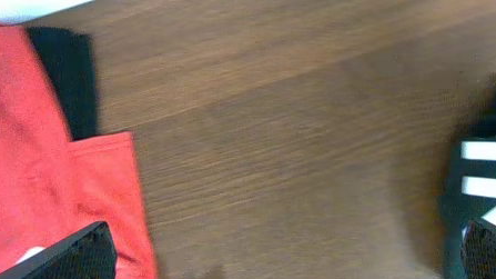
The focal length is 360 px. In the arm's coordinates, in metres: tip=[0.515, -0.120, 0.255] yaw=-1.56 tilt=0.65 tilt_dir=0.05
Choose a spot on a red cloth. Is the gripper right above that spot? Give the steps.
Red cloth: at (30, 183)
Spot straight below the gripper: (298, 198)
Error right in the image ≈ -0.247 m
Error up in the image ≈ 0.012 m
Image right, in the arm's axes = (cos(yaw), sin(yaw)) = (cos(-1.56), sin(-1.56)) = (0.011, -1.000)
Image up, in the arm's axes = (-sin(yaw), cos(yaw)) = (1.000, 0.011)
Move = error right × image right + error up × image up = -0.247 × (0.011, -1.000) + 0.012 × (1.000, 0.011) = (0.009, 0.247) m
New position = tip + move = (0.515, -0.120) + (0.009, 0.247) = (0.524, 0.127) m
Distance to move = √(0.009² + 0.247²) = 0.247 m
Lined up (within 0.02 m)? 0.247 ≥ 0.02, so no
